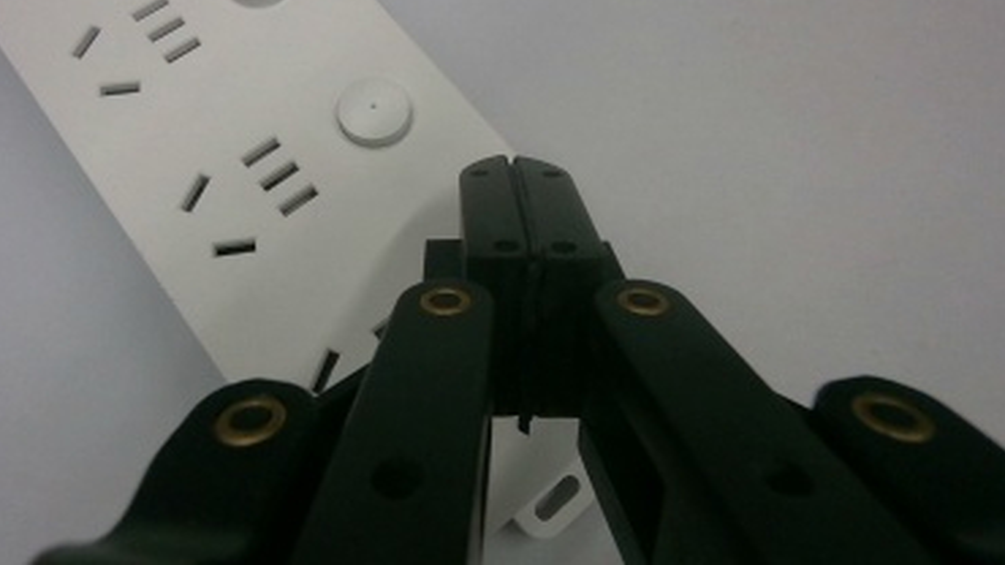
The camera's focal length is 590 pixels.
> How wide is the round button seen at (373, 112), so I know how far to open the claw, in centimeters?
Around 1.4 centimetres across.
